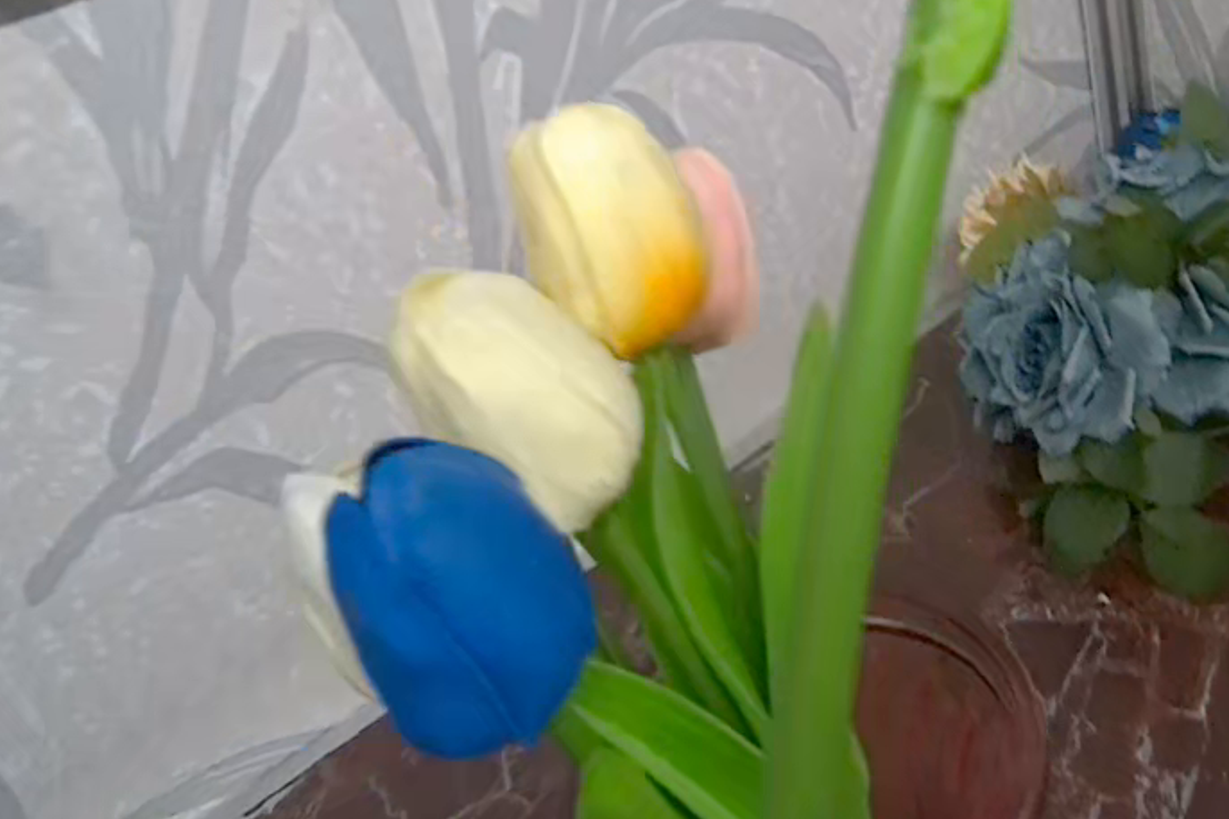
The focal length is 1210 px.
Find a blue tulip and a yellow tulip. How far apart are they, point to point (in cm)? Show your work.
Blue tulip: pixel (448, 585), depth ≈ 16.3 cm
Yellow tulip: pixel (602, 203), depth ≈ 21.5 cm
Gap in the image plane ≈ 5.2 cm
Depth gap = 21.5 - 16.3 = 5.2 cm
Total distance = √(gap in the image plane² + depth gap²) = √(5.2² + 5.2²) = 7.4 cm
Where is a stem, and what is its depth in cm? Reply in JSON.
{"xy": [876, 323], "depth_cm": 6.6}
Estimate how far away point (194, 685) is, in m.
0.60
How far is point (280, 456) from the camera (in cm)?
60.4
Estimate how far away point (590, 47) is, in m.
0.67
